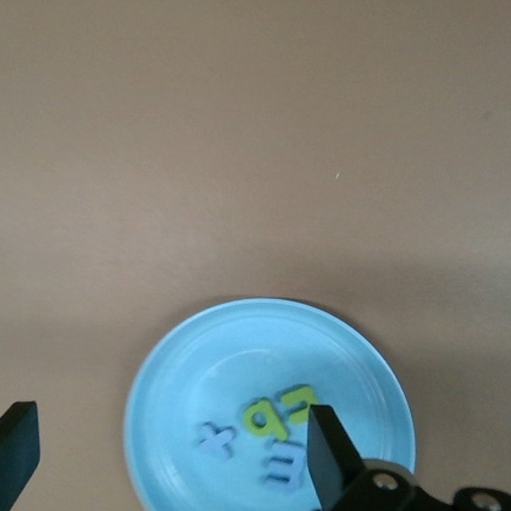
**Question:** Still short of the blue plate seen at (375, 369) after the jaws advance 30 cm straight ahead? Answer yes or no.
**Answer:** No.

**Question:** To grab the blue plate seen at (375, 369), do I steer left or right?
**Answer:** Right.

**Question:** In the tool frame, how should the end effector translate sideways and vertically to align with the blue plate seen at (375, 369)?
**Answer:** 12.8 cm right and 2.7 cm down.

